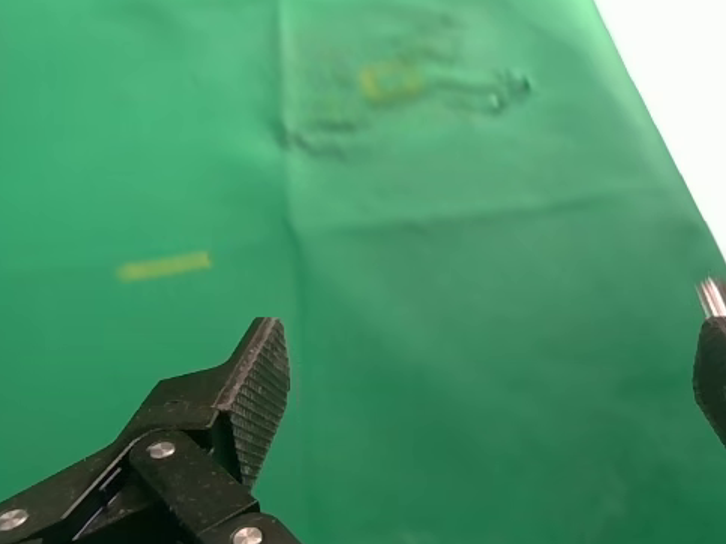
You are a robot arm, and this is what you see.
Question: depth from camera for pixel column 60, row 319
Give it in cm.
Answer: 38.1 cm

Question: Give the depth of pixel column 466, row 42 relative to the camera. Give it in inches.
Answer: 19.2 in

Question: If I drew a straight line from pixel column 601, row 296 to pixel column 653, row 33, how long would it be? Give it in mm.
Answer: 391 mm

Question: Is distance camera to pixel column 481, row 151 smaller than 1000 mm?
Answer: yes

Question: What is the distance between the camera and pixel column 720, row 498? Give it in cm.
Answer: 28.0 cm

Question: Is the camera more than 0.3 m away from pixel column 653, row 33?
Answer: yes

